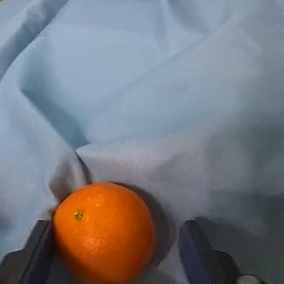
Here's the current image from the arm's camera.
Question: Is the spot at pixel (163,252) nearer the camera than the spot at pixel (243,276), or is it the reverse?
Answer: The spot at pixel (243,276).

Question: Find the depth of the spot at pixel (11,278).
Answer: 7.4 cm.

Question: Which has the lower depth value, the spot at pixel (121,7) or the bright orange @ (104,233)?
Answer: The bright orange @ (104,233).

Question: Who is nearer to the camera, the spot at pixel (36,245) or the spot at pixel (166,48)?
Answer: The spot at pixel (36,245).

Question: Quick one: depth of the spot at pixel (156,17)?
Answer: 21.4 cm.

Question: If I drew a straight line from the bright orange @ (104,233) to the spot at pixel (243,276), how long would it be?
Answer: 5.2 cm.

